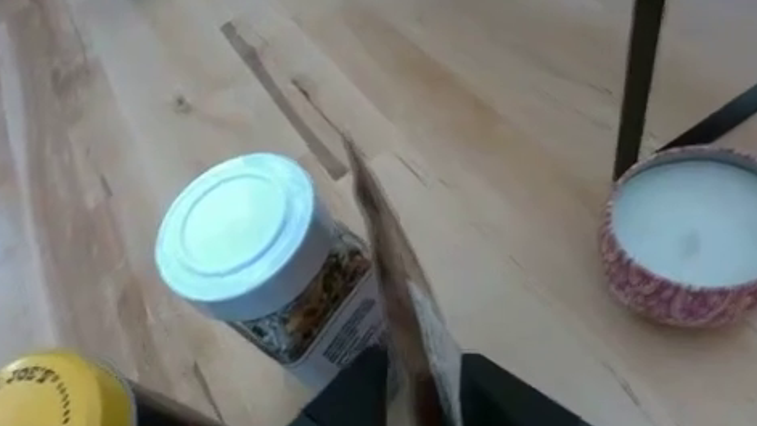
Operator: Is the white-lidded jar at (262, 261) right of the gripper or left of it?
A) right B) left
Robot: B)
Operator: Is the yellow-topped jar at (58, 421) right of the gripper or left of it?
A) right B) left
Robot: B)
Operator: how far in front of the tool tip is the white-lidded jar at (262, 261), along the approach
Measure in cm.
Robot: 1.8 cm
